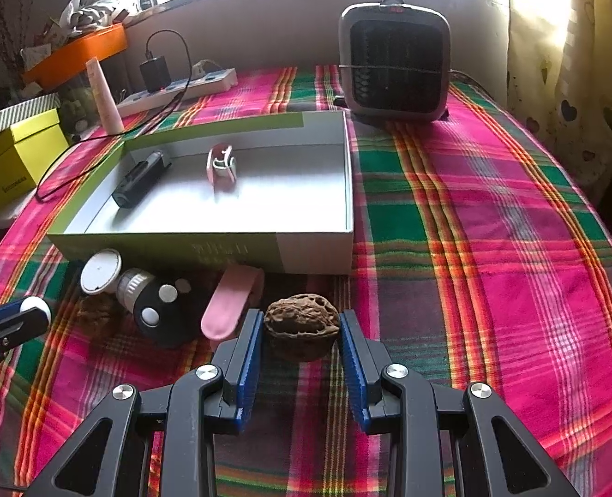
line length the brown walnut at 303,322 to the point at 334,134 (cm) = 19
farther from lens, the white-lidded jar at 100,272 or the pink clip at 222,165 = pink clip
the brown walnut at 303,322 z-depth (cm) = 11
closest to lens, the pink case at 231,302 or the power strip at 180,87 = pink case
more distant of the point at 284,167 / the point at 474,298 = point at 284,167
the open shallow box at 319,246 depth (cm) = 14
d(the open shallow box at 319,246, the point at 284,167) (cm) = 12
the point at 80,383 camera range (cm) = 12
